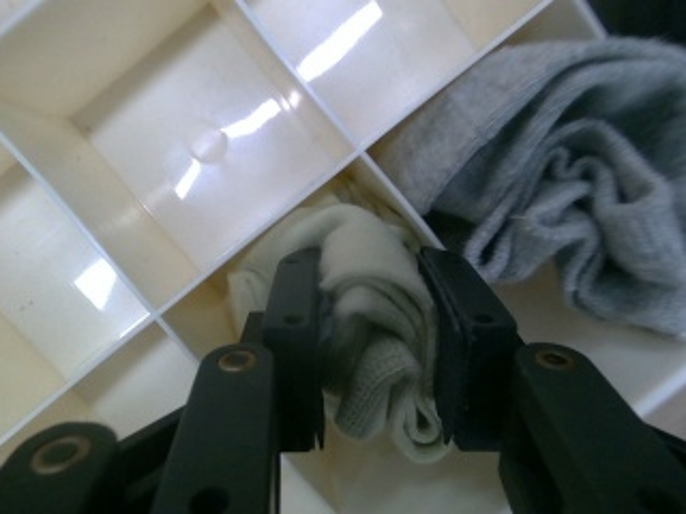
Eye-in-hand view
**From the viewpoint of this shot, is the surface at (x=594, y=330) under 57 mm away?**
Nope.

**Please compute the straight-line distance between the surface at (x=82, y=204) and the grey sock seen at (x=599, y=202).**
Roughly 106 mm.

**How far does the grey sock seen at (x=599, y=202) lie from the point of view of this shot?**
Roughly 82 mm.

